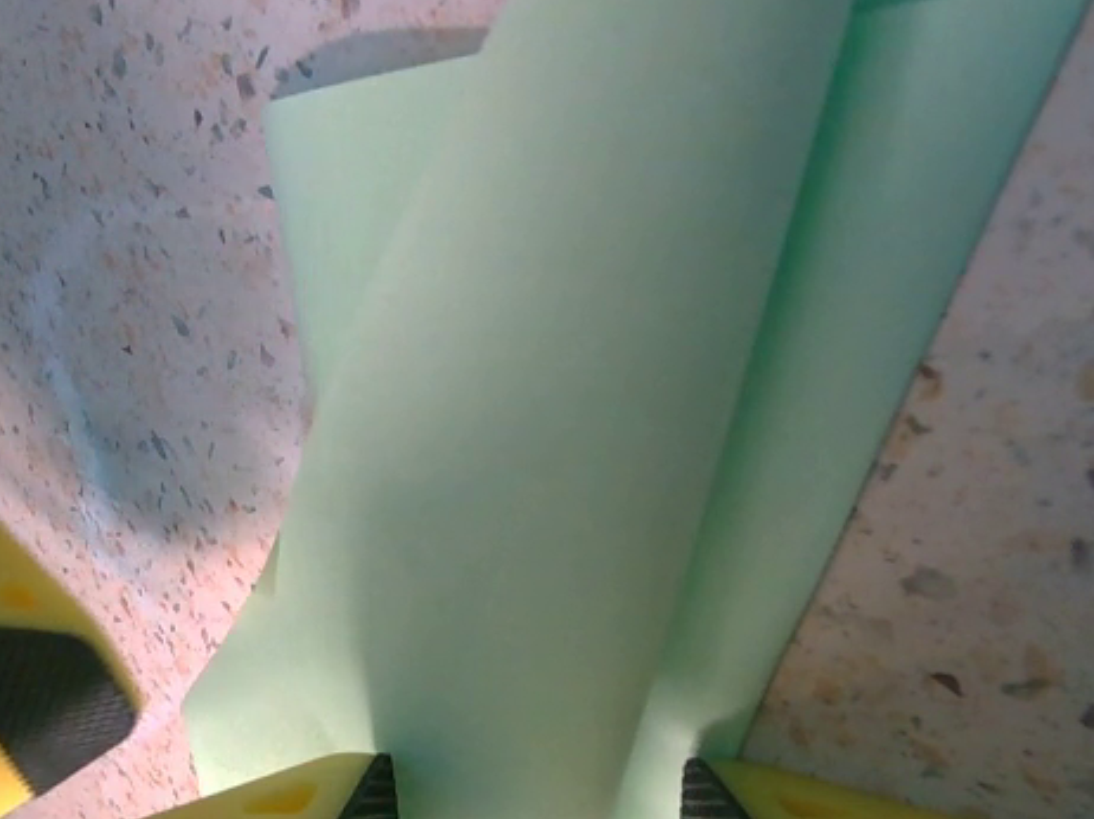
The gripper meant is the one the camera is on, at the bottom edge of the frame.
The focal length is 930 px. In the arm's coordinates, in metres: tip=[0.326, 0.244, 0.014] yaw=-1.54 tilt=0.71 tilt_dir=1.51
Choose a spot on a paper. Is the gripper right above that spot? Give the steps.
Paper: pixel (538, 226)
Where the gripper would land: (552, 794)
Error right in the image ≈ -0.003 m
Error up in the image ≈ 0.056 m
Image right, in the arm's axes = (cos(yaw), sin(yaw)) = (cos(-1.54), sin(-1.54)) = (0.031, -1.000)
Image up, in the arm's axes = (-sin(yaw), cos(yaw)) = (1.000, 0.031)
Move = error right × image right + error up × image up = -0.003 × (0.031, -1.000) + 0.056 × (1.000, 0.031) = (0.056, 0.005) m
Goal = tip + move = (0.326, 0.244) + (0.056, 0.005) = (0.382, 0.249) m
Distance to move = √(0.056² + 0.005²) = 0.056 m
Lined up (within 0.02 m)? 0.056 ≥ 0.02, so no
